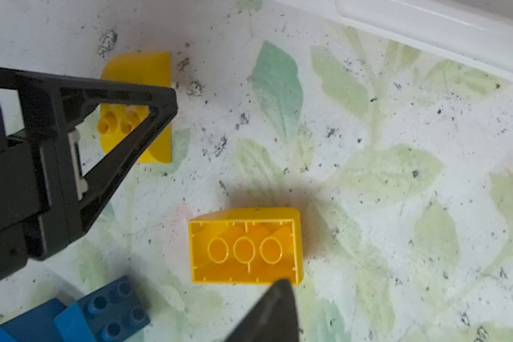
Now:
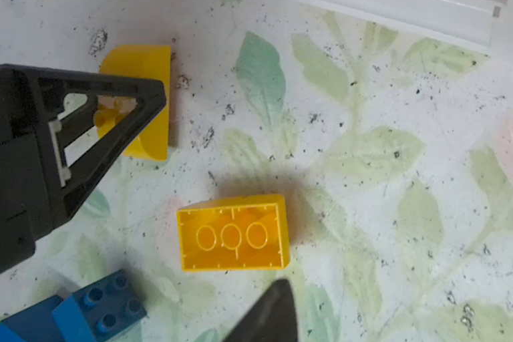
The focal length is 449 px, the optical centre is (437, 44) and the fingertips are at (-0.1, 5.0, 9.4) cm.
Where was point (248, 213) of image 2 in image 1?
[262, 227]
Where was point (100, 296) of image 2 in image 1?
[104, 304]
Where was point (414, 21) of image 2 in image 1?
[444, 45]
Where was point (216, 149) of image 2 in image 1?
[228, 158]
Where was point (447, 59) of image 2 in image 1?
[470, 81]
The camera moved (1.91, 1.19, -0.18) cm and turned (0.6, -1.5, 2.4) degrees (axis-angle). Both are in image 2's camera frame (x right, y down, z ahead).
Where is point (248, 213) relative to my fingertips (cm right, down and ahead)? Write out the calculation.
Match in image 1: (262, 227)
Lens distortion: small
Without the rotation = (262, 227) rotated by (-0.6, 1.5, -2.4) degrees = (283, 238)
Parallax in x = 283 − 248 = 35 px
Pixels from centre = 283 − 437 = -154 px
Depth = (focal length × move right − pixels from centre × move ahead) ÷ parallax = (449 × 1.91 − (-154) × (-0.18)) ÷ 35 = (857.59 − 27.72) ÷ 35 = 829.87 ÷ 35 = 23.7 cm
Right of the camera ≈ -10.0 cm
Down from the camera ≈ 8.3 cm
From the fingertips = (right, down, depth) − fingertips = (-10.0, 8.3, 23.7) − (-0.1, 5.0, 9.4) = (-9.9, 3.3, 14.3) cm
Would closing now pinch that exact spot? no
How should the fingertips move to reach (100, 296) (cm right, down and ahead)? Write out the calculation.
Match in image 1: (104, 304)
Lens distortion: small
Without the rotation = (104, 304) rotated by (-0.6, 1.5, -2.4) degrees = (131, 319)
Parallax in x = 131 − 100 = 31 px
Pixels from centre = 131 − 437 = -306 px
Depth = (focal length × move right − pixels from centre × move ahead) ÷ parallax = (449 × 1.91 − (-306) × (-0.18)) ÷ 31 = (857.59 − 55.08) ÷ 31 = 802.51 ÷ 31 = 25.9 cm
Right of the camera ≈ -19.5 cm
Down from the camera ≈ 13.6 cm
From the fingertips = (right, down, depth) − fingertips = (-19.5, 13.6, 25.9) − (-0.1, 5.0, 9.4) = (-19.4, 8.6, 16.5) cm
Would closing now pinch that exact spot? no
